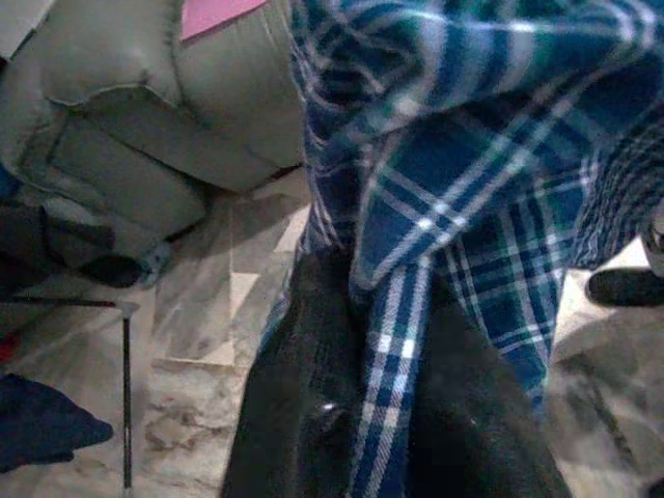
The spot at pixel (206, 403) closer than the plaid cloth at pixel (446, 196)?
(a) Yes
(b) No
(b)

